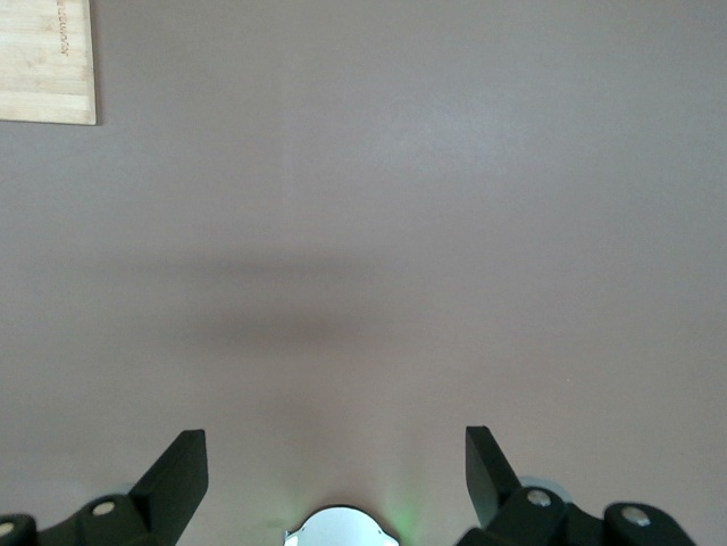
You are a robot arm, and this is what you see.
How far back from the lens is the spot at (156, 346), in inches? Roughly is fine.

approx. 26 inches

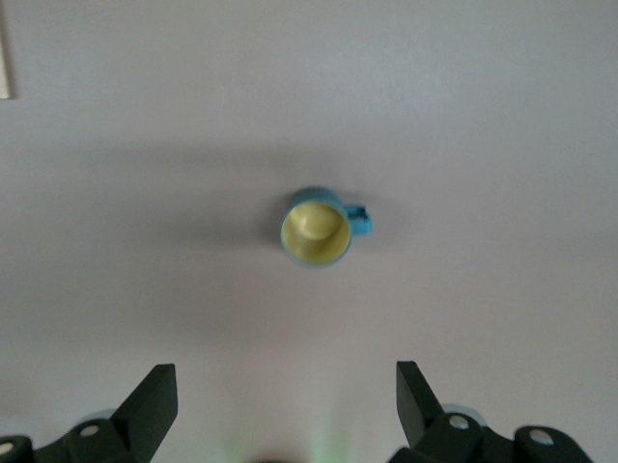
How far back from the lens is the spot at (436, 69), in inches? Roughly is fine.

approx. 18 inches

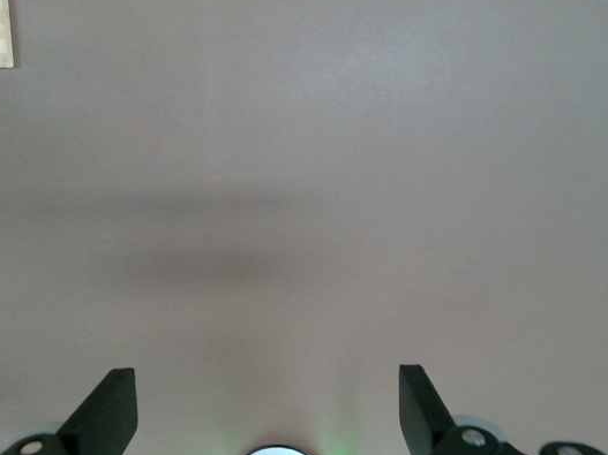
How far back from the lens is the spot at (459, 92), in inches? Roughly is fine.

approx. 23 inches

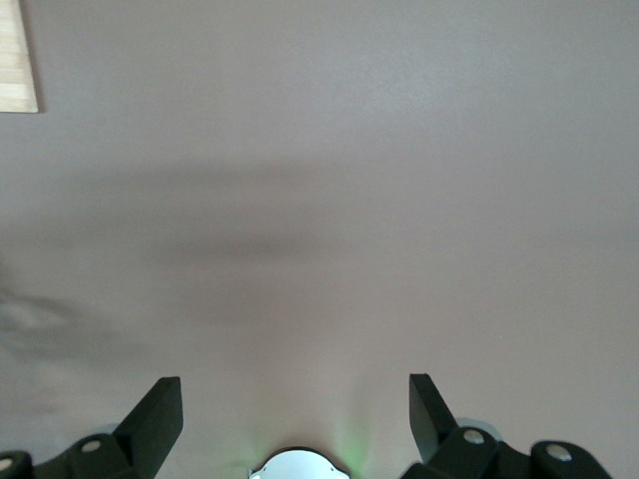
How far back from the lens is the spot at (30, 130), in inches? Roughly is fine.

approx. 22 inches

